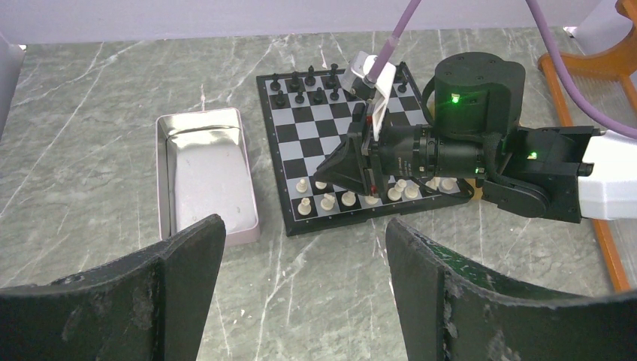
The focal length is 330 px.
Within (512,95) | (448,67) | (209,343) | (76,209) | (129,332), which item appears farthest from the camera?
(76,209)

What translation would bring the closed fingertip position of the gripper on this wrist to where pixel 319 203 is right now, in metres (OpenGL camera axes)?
(0.009, -0.012, -0.303)

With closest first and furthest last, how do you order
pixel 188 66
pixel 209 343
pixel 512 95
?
pixel 512 95, pixel 209 343, pixel 188 66

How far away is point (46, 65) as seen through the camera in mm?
531

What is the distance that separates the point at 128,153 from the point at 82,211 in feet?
0.33

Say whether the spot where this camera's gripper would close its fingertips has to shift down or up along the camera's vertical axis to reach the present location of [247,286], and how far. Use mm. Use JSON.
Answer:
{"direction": "down", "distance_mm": 113}

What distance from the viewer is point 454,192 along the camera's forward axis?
1.602ft

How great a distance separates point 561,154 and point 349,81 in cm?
19.8

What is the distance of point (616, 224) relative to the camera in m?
0.51

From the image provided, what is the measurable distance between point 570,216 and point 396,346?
0.24 m

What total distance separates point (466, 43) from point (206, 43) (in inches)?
21.04

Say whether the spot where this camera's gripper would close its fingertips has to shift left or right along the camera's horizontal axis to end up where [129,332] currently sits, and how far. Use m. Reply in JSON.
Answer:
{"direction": "left", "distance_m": 0.037}

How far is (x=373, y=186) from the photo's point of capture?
38.7 cm

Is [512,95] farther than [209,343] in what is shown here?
No

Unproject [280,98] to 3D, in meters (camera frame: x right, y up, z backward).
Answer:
(-0.060, 0.138, -0.529)

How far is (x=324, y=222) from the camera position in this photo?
442 millimetres

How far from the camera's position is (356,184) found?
409 millimetres

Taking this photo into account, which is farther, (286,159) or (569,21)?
(569,21)

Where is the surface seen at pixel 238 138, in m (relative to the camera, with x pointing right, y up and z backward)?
(-0.122, 0.069, -0.502)

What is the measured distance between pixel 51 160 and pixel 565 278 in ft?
2.47

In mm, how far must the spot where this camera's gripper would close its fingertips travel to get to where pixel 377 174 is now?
225

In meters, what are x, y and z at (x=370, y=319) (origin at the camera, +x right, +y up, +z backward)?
(0.067, -0.171, -0.405)

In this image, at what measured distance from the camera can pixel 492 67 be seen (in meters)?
0.27

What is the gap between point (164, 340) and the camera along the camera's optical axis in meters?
0.09

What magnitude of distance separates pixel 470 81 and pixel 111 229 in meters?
0.45

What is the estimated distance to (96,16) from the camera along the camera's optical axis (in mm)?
541
